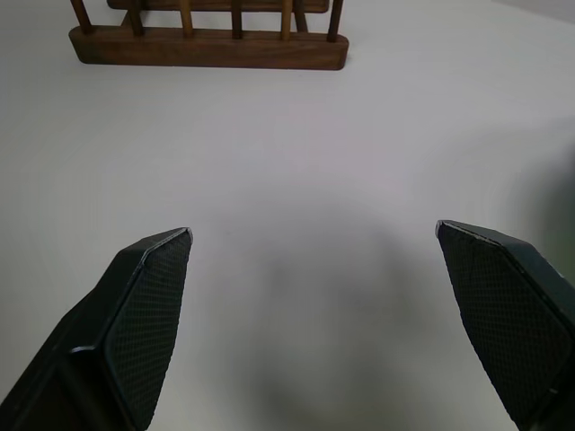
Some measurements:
Measured from the camera, is the rack at pixel 208,47 farther than point 505,292?
=> yes
How far back from the lens is point 240,53 (m)? Reply in plain English.
=> Point 240,53 lies at roughly 0.274 m from the camera.
Figure out whether point 119,282 or point 173,45 is nearer the camera. Reply in plain English.
=> Of the two, point 173,45 and point 119,282, the one nearest the camera is point 119,282.
Depth of point 141,53 from the viewer (m)? Reply in plain English.
=> The distance between the lens and point 141,53 is 0.271 m.
Give the depth of point 494,352 relative to the camera. (Unit: m) Reply in plain English.
=> Point 494,352 sits 0.074 m from the camera.
what's the real distance the rack at pixel 208,47 to point 82,22
(Unit: m) Reply in plain English.
=> From the rack at pixel 208,47 to point 82,22 it is 0.093 m.
Judge whether point 82,22 lies more than 0.5 m away from the camera.
=> no
